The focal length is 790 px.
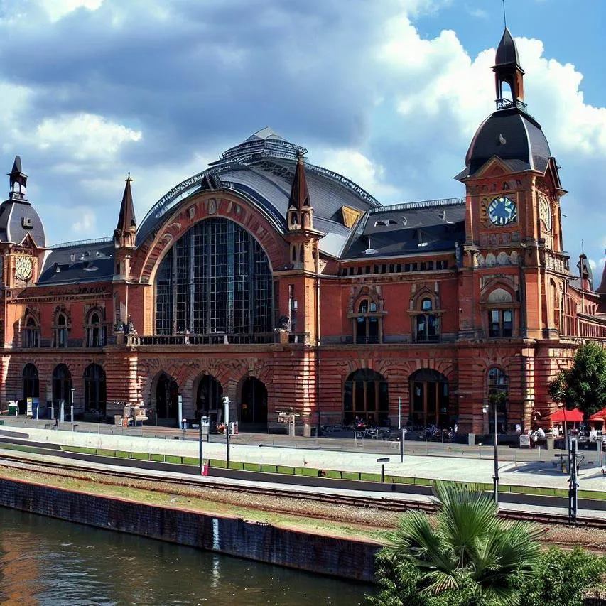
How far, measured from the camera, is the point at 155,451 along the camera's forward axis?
5791 cm

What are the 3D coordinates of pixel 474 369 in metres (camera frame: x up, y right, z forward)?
(-5.00, 12.82, 59.25)

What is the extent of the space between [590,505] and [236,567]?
15561 mm

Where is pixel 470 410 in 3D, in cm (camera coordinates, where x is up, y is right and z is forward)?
(-806, 1252, 5909)

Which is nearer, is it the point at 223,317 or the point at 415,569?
the point at 415,569

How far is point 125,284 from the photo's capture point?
77188 mm

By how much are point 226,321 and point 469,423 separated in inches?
995

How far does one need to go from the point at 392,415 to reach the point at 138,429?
77.3ft

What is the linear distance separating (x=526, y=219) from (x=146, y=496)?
113 ft

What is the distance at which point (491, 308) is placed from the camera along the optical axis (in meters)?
59.7

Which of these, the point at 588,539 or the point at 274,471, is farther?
the point at 274,471

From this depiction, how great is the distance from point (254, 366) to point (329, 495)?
31.7 metres

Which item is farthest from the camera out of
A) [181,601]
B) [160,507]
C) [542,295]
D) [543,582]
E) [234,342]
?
[234,342]

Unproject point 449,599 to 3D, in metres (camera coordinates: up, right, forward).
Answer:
(-5.78, 2.85, 15.41)

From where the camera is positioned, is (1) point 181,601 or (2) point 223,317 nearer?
(1) point 181,601

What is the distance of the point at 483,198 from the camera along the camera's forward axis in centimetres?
6056

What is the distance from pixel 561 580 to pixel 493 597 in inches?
62.6

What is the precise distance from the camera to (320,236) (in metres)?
67.7

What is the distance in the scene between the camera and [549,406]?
189 feet

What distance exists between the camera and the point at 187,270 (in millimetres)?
75750

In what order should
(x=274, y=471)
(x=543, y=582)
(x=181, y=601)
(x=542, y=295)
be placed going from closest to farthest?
1. (x=543, y=582)
2. (x=181, y=601)
3. (x=274, y=471)
4. (x=542, y=295)

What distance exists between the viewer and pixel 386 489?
39.8 meters

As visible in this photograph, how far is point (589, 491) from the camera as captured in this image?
36031mm
